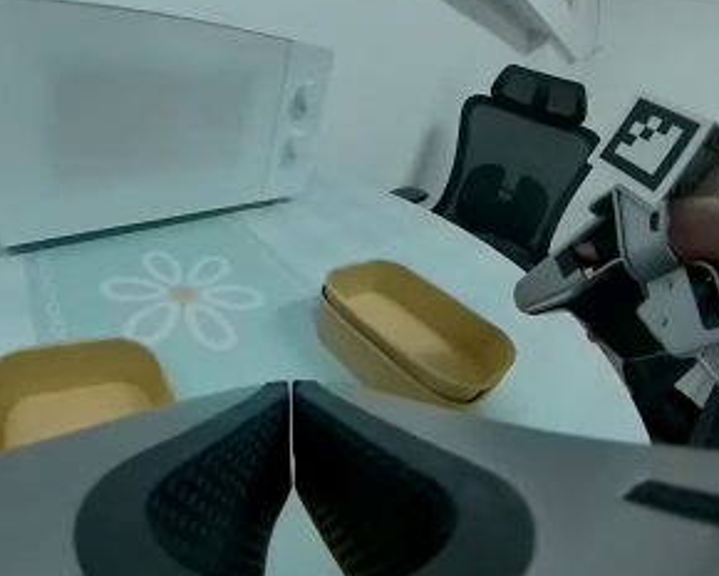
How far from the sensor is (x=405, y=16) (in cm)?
102.6

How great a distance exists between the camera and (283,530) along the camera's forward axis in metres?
0.209

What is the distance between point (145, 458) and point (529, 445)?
77mm

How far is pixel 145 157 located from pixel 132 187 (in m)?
0.038

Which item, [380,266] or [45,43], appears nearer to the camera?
[45,43]

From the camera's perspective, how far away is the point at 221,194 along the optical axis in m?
0.474

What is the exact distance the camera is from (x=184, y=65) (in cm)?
32.2

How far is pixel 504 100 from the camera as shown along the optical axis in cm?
128.8

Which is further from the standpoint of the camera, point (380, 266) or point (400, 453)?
point (380, 266)

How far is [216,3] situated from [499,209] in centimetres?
119.1

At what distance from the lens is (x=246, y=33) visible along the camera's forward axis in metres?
0.357

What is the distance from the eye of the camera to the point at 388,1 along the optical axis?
93.7 centimetres

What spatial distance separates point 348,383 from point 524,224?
1.257 m

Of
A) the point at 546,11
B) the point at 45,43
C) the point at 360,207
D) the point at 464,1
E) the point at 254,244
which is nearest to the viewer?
the point at 45,43

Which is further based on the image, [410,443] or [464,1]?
[464,1]

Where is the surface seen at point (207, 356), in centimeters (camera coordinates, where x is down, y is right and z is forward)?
(6.0, -12.4, 29.9)

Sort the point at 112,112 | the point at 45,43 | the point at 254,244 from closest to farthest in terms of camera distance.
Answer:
the point at 45,43, the point at 112,112, the point at 254,244

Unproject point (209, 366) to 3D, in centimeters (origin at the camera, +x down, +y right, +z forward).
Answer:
(6.7, -11.8, 29.2)

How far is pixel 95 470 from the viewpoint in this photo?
0.193 ft

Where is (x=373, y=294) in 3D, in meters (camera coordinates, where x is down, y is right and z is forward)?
(0.007, 0.015, 0.423)

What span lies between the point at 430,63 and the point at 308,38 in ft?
2.028

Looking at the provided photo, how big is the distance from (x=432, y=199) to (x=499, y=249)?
1.877 feet

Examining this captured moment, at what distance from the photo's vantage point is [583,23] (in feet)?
6.557
